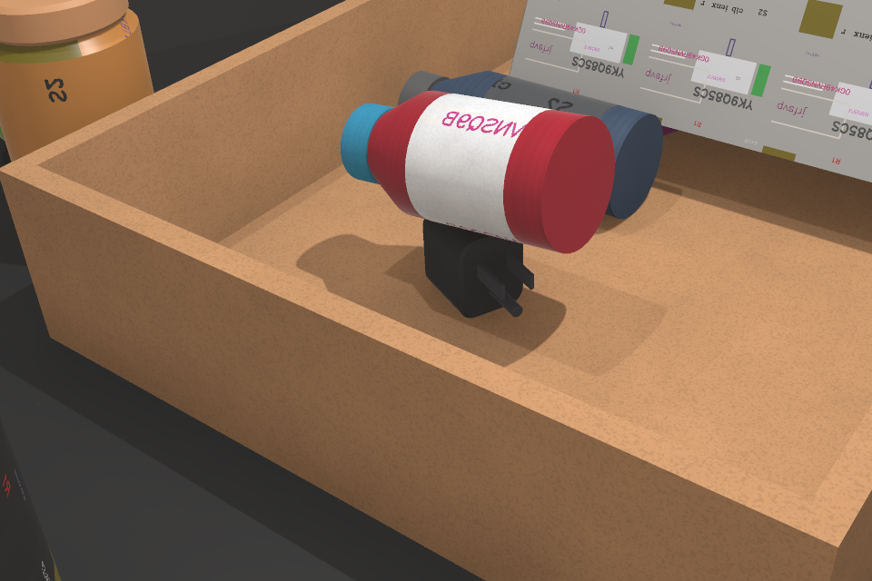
The camera sees the plug located at (475, 269) at a depth of forty-one centimetres.
As the crow flies, the plug located at (475, 269) to the bottle located at (487, 166) is five centimetres.
The image puts point (779, 430) at a depth of thirty-six centimetres.
The range from the camera to the bottle located at (487, 166) is thirty-six centimetres.
Looking through the camera, point (543, 111) is about thirty-seven centimetres away.
